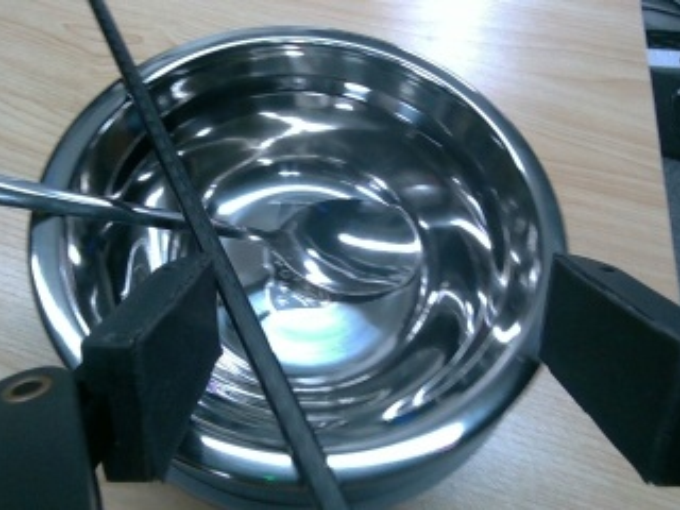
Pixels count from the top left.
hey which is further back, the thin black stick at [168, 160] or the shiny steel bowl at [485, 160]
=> shiny steel bowl
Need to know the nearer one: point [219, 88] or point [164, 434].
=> point [164, 434]
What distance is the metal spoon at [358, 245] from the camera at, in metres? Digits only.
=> 0.151
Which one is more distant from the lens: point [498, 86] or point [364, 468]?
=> point [498, 86]
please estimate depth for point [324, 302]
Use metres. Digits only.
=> 0.155
